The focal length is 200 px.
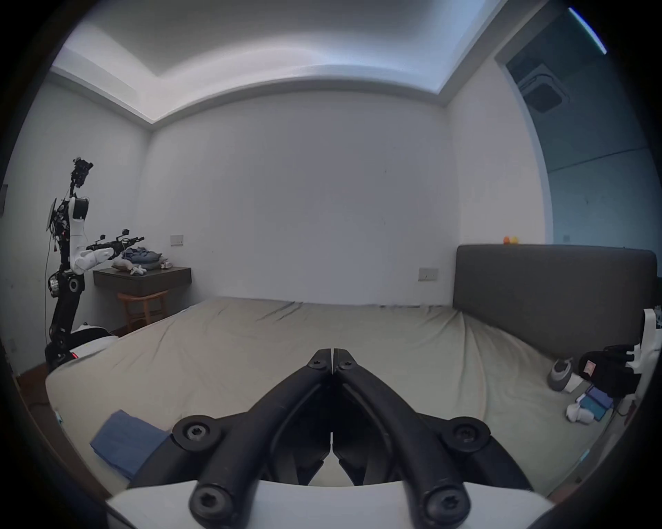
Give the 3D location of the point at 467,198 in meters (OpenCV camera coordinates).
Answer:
(1.068, -0.527, 1.248)

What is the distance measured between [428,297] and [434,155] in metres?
1.187

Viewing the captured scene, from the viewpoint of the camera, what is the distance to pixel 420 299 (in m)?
1.445

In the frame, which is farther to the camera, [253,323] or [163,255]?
[163,255]

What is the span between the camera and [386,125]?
4.356 ft

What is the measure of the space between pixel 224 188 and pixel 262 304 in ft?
3.272

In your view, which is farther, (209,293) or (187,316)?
(209,293)

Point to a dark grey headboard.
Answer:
(552,294)

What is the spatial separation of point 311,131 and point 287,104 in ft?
1.319

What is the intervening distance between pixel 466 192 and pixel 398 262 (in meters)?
0.817

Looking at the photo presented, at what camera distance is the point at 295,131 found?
1.340 m

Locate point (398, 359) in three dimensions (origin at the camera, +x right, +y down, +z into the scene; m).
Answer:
(0.265, 0.374, 0.697)

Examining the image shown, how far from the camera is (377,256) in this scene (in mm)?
1425

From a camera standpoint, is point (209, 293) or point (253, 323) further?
point (209, 293)

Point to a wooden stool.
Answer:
(144, 307)

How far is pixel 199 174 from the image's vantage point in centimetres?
137.0

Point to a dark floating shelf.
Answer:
[144, 281]

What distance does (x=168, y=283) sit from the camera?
3.826 feet

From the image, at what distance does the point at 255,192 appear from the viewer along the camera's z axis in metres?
1.389

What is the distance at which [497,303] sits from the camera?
0.878 m
